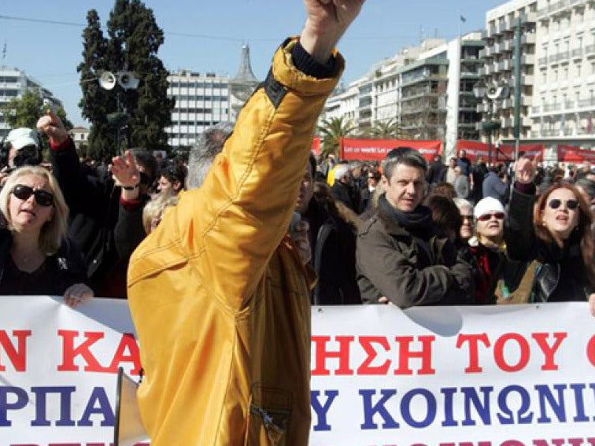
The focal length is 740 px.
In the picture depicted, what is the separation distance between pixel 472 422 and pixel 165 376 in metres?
2.44

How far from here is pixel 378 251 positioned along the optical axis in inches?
144

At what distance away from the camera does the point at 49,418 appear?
11.5 feet

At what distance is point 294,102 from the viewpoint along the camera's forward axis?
1384 millimetres

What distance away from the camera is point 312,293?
13.9 ft

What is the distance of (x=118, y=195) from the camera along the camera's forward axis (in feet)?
14.9

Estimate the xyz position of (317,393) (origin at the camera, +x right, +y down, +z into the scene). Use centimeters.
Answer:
(10, 84, 367)

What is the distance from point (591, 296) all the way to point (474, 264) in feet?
2.59

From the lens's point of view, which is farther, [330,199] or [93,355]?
[330,199]

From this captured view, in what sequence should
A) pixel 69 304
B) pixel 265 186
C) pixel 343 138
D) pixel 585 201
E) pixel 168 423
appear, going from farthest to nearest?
1. pixel 343 138
2. pixel 585 201
3. pixel 69 304
4. pixel 168 423
5. pixel 265 186

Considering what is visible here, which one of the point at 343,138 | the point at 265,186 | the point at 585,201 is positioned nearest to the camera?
the point at 265,186

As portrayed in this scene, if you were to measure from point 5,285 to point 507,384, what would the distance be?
256cm

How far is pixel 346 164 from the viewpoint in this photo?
12662mm

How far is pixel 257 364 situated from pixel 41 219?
222 centimetres

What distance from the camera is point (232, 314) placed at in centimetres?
162

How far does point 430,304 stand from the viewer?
12.4 ft

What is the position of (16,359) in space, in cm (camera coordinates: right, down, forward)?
(-135, 66, 353)

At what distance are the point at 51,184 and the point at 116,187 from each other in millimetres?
944

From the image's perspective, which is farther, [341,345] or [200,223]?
[341,345]

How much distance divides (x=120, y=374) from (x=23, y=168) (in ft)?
6.92

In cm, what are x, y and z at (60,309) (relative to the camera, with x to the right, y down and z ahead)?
(-116, 42, 359)

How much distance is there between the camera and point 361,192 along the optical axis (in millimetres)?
12454

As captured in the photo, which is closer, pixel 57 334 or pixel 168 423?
pixel 168 423
